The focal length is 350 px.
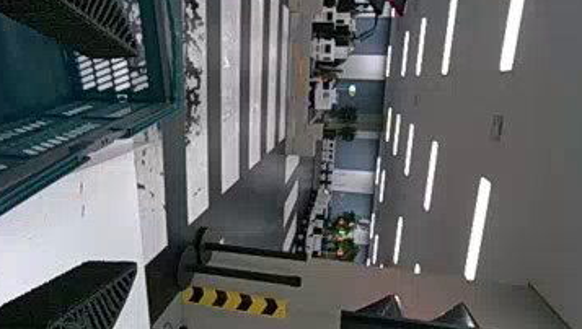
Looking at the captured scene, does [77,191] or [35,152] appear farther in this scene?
[77,191]

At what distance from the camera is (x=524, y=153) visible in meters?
3.26

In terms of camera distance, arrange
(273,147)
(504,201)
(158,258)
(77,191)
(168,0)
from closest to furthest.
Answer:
(168,0) → (77,191) → (158,258) → (504,201) → (273,147)

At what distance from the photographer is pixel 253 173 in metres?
4.52

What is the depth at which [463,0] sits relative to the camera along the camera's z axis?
5330mm

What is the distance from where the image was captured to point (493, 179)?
3.85m

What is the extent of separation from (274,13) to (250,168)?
2.32 metres

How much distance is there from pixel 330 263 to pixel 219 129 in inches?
61.50

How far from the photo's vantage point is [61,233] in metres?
0.47

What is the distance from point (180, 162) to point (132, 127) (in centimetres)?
216.5

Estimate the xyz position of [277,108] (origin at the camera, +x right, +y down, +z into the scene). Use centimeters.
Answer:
(-22.1, -91.4, 572.3)

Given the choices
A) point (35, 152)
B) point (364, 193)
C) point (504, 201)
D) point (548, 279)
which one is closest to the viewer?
point (35, 152)

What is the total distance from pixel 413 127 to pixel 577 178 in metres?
6.06

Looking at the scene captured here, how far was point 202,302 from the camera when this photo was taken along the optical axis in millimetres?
2583

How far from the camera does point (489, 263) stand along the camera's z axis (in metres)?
3.76

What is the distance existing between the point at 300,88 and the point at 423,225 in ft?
11.47

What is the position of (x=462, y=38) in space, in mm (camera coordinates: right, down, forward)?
(2494, -1854, 5264)

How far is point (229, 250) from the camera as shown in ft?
9.71

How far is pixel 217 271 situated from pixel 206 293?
0.772 ft

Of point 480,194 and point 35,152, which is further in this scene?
point 480,194

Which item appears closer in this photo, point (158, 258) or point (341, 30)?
point (158, 258)

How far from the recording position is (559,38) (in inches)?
112.32

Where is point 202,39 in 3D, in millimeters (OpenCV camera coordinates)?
(-676, -956, 2652)
